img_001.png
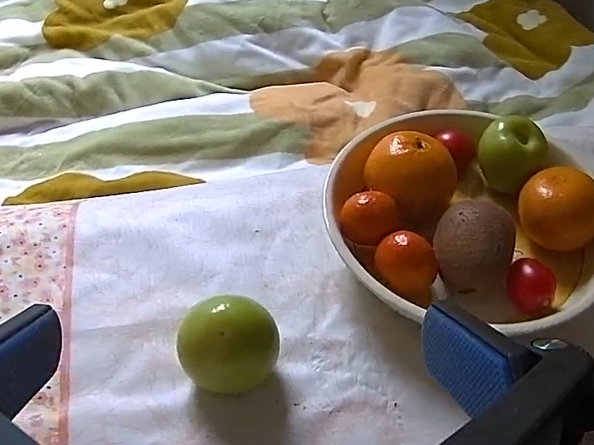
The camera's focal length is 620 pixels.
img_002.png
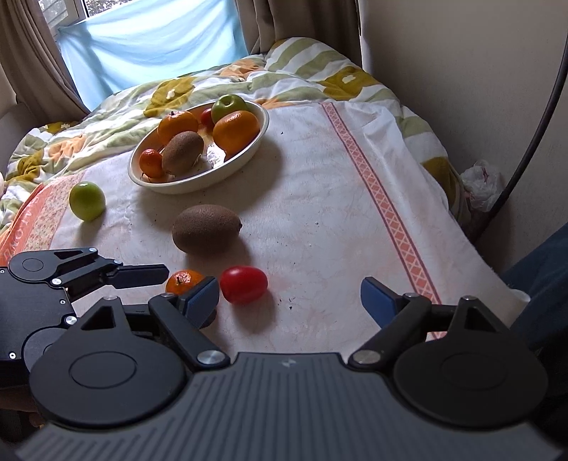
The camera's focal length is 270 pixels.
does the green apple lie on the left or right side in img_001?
right
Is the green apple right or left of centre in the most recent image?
left
